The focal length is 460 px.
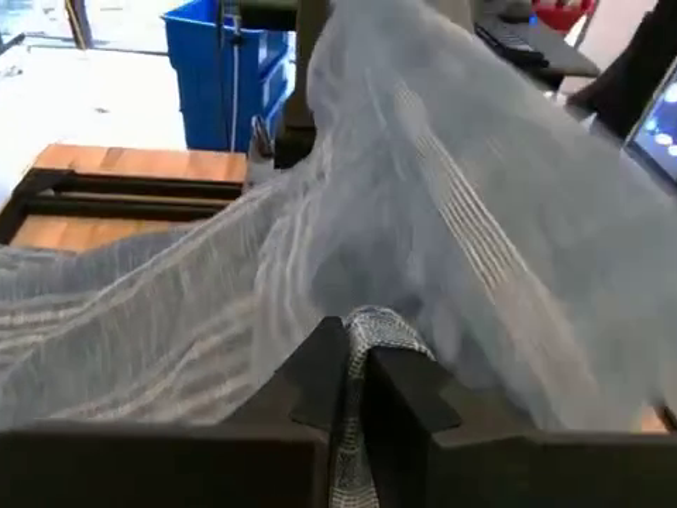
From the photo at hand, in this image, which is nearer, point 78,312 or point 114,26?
point 78,312

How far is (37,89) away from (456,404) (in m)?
3.112

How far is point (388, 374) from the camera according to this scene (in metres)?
0.075

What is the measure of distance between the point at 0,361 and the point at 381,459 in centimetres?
43.6

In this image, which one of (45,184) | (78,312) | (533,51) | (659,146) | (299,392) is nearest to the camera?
(299,392)

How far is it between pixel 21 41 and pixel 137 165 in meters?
2.858

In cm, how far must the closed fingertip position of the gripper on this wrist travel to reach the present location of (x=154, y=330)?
31.8

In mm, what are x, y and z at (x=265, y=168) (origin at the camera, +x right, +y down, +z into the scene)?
(-109, -126, 674)

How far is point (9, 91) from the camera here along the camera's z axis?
7.926 feet

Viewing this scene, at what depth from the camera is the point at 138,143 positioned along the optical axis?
7.167 feet

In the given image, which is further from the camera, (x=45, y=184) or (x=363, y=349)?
(x=45, y=184)

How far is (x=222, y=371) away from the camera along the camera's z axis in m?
0.350

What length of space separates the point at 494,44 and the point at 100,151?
30.68 inches

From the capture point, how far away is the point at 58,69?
2671mm

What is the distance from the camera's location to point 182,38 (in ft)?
6.019

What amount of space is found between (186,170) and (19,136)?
1997 millimetres

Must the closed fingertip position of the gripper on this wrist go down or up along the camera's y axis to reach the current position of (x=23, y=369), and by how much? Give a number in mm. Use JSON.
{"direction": "down", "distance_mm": 81}

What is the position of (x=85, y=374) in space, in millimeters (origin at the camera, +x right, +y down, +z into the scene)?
(-216, 103, 373)

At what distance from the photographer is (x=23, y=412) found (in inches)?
13.98

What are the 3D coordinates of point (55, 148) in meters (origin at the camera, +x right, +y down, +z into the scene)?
(-0.444, -0.165, 0.684)

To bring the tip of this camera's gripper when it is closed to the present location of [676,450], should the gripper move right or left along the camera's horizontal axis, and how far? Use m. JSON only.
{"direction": "right", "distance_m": 0.024}

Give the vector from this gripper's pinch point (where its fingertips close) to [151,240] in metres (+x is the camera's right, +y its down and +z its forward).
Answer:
(-0.208, -0.035, 0.379)

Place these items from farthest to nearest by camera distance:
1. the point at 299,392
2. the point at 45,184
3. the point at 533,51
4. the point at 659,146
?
the point at 659,146, the point at 533,51, the point at 45,184, the point at 299,392

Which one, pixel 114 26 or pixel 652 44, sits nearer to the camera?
pixel 652 44

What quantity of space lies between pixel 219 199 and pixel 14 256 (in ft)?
0.849

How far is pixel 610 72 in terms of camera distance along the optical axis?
530 mm

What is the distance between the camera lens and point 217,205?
62.1 cm
